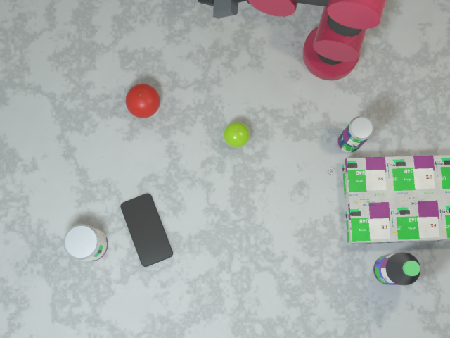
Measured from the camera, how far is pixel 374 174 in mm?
1357

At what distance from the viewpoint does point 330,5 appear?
3.661 feet

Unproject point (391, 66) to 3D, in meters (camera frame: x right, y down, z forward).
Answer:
(0.395, -0.243, 1.458)

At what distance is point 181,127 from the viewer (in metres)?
1.429

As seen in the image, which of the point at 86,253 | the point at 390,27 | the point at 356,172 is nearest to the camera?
the point at 86,253

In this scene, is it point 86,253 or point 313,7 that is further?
point 313,7

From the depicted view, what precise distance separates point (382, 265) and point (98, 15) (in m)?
0.876

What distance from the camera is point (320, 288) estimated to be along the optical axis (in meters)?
1.365

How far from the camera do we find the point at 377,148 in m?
1.422

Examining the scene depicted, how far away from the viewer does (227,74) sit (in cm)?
145.2

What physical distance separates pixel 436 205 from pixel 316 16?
0.526 meters

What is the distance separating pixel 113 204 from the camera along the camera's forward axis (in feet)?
4.580

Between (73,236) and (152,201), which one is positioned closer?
(73,236)

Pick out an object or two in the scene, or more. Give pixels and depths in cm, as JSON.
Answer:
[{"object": "can", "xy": [356, 134], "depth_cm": 129.0}]

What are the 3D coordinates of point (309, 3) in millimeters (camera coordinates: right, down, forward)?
(165, -322, 1193)

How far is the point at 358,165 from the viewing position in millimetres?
1361

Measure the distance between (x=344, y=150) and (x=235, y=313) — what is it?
0.441 metres

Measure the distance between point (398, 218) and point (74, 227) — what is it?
695mm
